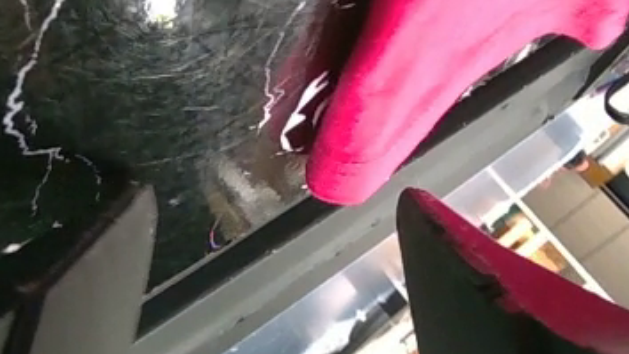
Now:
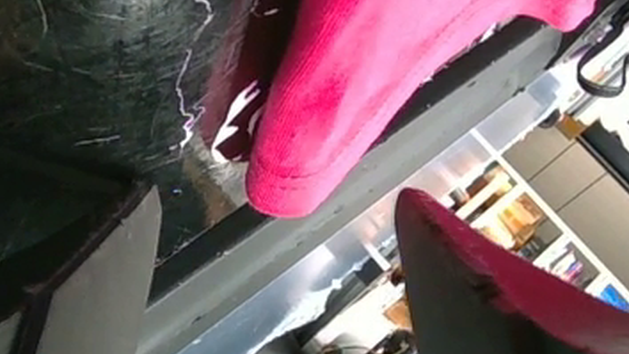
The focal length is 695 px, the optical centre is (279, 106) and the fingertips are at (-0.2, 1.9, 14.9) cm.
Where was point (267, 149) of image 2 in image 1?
[332, 135]
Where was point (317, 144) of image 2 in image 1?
[376, 132]
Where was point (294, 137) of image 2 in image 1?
[357, 123]
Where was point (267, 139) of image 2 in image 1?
[332, 125]
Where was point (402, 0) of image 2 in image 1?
[456, 4]
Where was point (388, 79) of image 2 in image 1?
[438, 79]
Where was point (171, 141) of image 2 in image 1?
[252, 120]
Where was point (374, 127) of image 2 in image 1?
[423, 124]
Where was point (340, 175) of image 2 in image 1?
[391, 168]
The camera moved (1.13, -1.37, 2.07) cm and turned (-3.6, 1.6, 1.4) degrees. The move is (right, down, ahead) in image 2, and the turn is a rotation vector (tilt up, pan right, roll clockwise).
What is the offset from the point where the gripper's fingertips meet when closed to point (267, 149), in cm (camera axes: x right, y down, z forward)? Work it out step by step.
Same point in image 1: (332, 135)
Lens distortion: small
With the camera's turn undone = (332, 135) rotated by (3.6, -1.6, -1.4) degrees = (313, 90)
Disparity in y = 90 - 149 = -59 px
Pixels from centre = 90 - 106 = -16 px
Depth = (focal length × move down - pixels from centre × move ahead) / disparity = (695 × (-1.37) - (-16) × 2.07) / (-59) = (-952.15 - (-33.12)) / (-59) = -919.03 / (-59) = 15.6 cm
Right of the camera = (x - centre x) × depth / focal length = (267 - 279) × 15.6 / 695 = -0.3 cm
Down from the camera = (y - centre y) × depth / focal length = (149 - 106) × 15.6 / 695 = 1.0 cm
From the fingertips = (right, down, depth) - fingertips = (-0.3, 1.0, 15.6) - (-0.2, 1.9, 14.9) = (-0.1, -0.9, 0.7) cm
Between the fingers? maybe
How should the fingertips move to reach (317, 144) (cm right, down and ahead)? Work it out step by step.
Same point in image 1: (376, 132)
Lens distortion: small
With the camera's turn undone = (376, 132) rotated by (3.6, -1.6, -1.4) degrees = (356, 86)
Disparity in y = 86 - 144 = -58 px
Pixels from centre = 86 - 106 = -20 px
Depth = (focal length × move down - pixels from centre × move ahead) / disparity = (695 × (-1.37) - (-20) × 2.07) / (-58) = (-952.15 - (-41.4)) / (-58) = -910.75 / (-58) = 15.7 cm
Right of the camera = (x - centre x) × depth / focal length = (317 - 279) × 15.7 / 695 = 0.9 cm
Down from the camera = (y - centre y) × depth / focal length = (144 - 106) × 15.7 / 695 = 0.9 cm
From the fingertips = (right, down, depth) - fingertips = (0.9, 0.9, 15.7) - (-0.2, 1.9, 14.9) = (1.1, -1.0, 0.8) cm
Between the fingers? maybe
